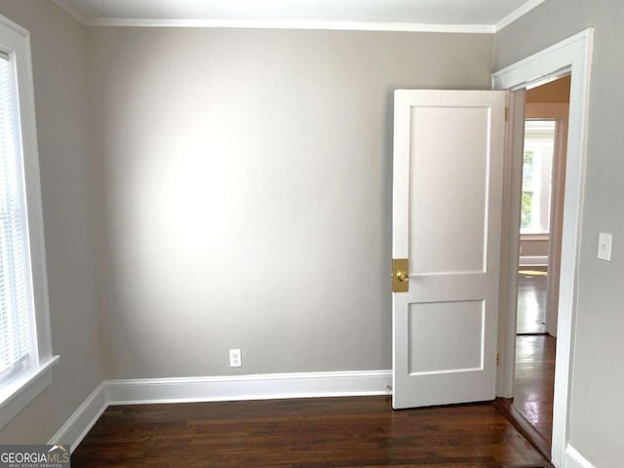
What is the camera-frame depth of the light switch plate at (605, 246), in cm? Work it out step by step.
Opposite edges: (605, 232), (604, 260)
Actual size across the view ~ 12.5 cm
Apparent size = sqrt((605 - 604)**2 + (260 - 232)**2) = 28 px
Focal length ~ 430 px
Distance = focal length * actual size / apparent size = 430 * 12.5 / 28 = 192.0 cm
